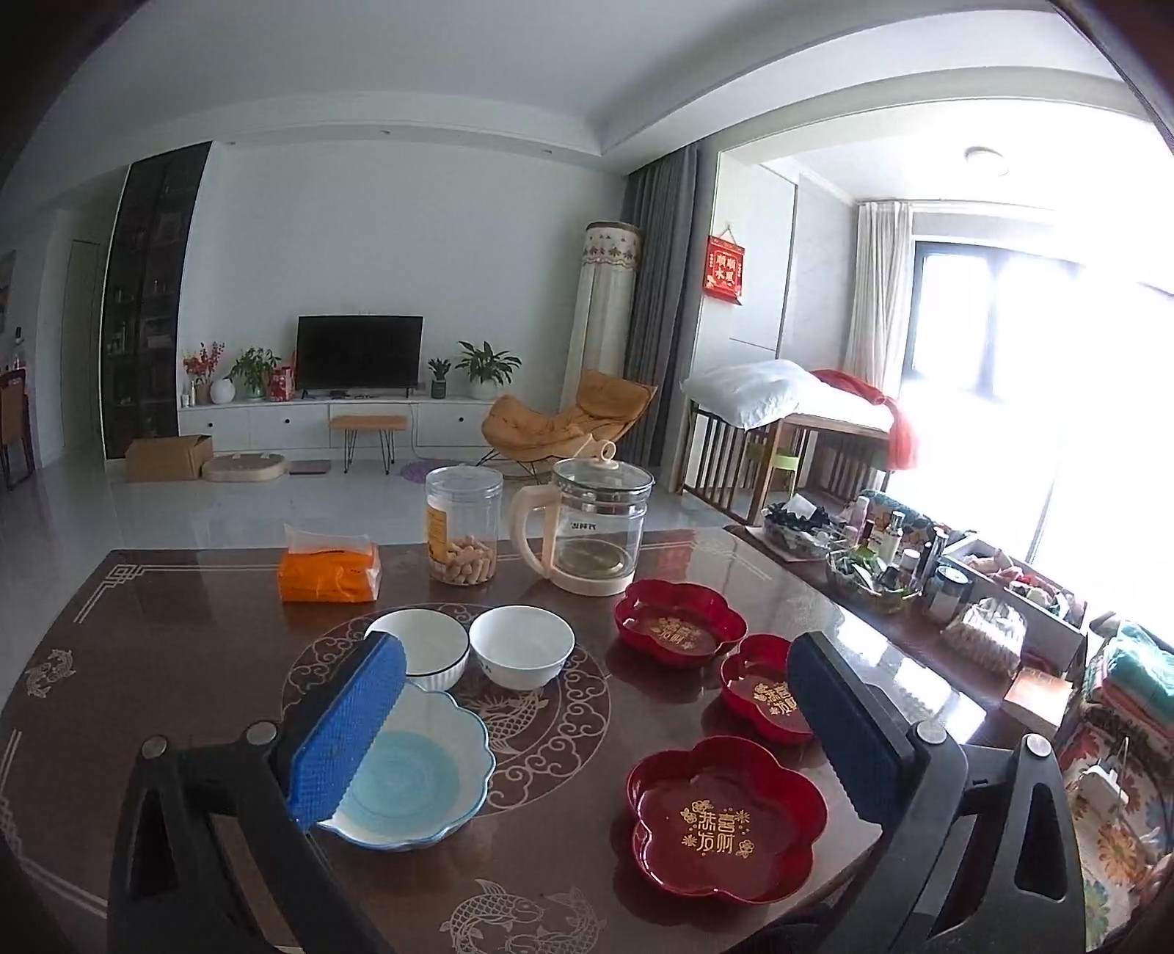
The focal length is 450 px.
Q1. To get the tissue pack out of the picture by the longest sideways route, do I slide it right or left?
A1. right

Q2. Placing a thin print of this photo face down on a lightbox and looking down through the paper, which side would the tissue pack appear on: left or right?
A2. right

